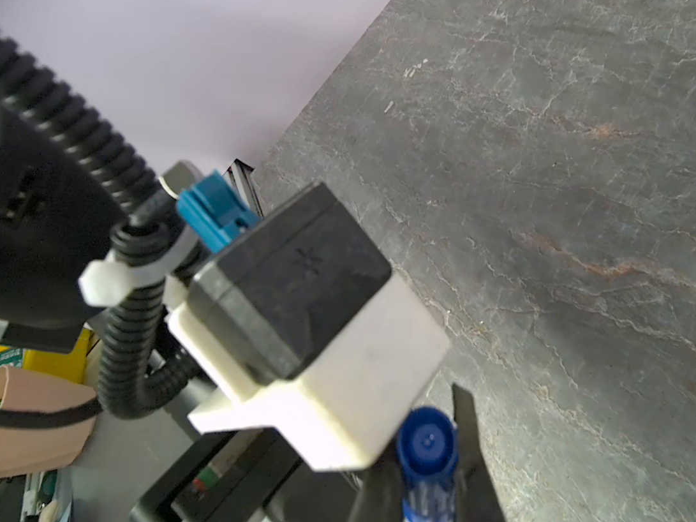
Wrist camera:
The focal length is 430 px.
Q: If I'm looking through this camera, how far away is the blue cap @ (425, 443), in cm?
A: It's roughly 8.7 centimetres from the lens.
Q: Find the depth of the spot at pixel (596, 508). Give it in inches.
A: Close to 10.0 inches.
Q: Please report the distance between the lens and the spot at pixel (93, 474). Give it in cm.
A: 69.8 centimetres or so.
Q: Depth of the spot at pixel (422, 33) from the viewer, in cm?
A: 52.4 centimetres, roughly.
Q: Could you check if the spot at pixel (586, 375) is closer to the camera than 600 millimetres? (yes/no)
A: yes
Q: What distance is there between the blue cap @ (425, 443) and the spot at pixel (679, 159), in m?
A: Estimated: 0.306 metres.
